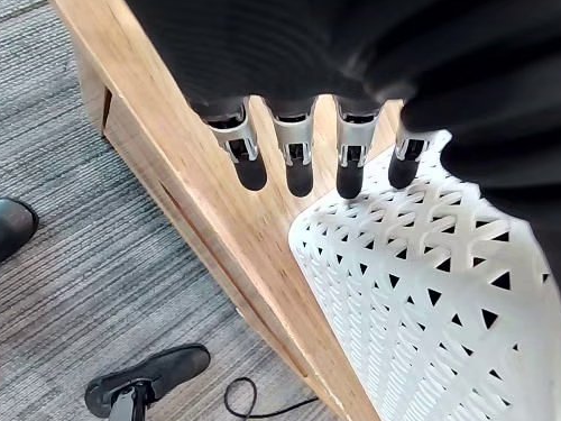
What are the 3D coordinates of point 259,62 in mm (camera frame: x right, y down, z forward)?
(-4, -29, 71)

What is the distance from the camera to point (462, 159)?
0.190ft

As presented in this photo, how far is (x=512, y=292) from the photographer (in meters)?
0.079

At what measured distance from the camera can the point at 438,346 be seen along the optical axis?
0.363 feet

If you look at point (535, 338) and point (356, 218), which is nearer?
point (535, 338)

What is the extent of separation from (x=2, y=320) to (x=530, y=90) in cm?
66.8

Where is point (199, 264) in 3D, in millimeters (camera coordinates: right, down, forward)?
(-142, 96, 608)

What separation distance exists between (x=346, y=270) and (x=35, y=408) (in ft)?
2.050

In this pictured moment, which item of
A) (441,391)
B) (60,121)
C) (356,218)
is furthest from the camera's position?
(60,121)

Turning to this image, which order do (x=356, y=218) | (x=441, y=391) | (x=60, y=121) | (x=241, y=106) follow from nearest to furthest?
(x=241, y=106) < (x=441, y=391) < (x=356, y=218) < (x=60, y=121)

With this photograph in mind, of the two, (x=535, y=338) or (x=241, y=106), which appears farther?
(x=241, y=106)

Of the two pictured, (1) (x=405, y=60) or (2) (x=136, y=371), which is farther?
(2) (x=136, y=371)

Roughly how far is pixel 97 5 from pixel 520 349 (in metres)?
0.186

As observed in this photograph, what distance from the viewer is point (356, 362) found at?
8.57 inches

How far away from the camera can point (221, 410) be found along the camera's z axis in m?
0.651

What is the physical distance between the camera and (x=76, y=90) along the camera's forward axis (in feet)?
1.802

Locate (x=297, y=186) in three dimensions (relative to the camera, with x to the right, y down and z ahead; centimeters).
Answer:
(0.8, -1.1, 15.8)

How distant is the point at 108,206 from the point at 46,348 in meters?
0.235

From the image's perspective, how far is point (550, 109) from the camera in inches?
1.70

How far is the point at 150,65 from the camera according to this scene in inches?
6.21

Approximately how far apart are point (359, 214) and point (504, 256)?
82 mm

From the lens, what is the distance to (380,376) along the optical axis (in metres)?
0.188

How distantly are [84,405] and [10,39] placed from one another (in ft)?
1.800
